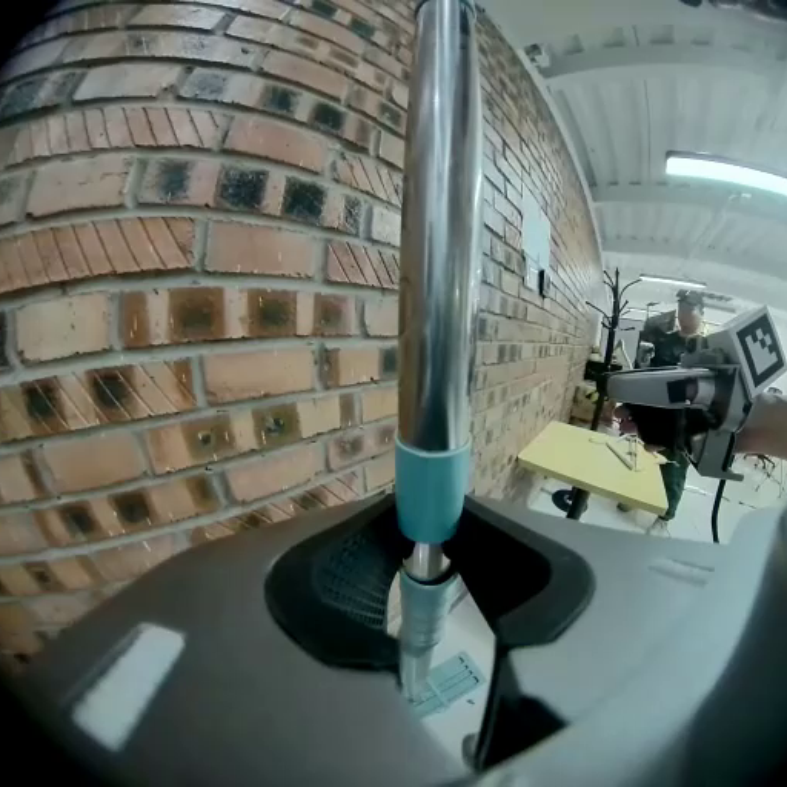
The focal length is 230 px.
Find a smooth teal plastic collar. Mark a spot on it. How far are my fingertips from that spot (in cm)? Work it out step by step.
Where the fingertips would meet: at (437, 493), depth ≈ 11.0 cm
Smooth teal plastic collar: at (431, 488), depth ≈ 7.0 cm
Forward = object depth − fingertip depth = 7.0 − 11.0 = -4.0 cm
Right of the fingertips ≈ -0.5 cm
Down from the fingertips ≈ -2.1 cm
Straight-line distance = √(forward² + right² + down²) = √((-4.0)² + (-0.5)² + (-2.1)²) = 4.5 cm
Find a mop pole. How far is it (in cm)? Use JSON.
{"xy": [440, 229], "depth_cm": 5.2}
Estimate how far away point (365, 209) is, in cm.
24.2
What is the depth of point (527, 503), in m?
1.466
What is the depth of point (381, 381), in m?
0.324
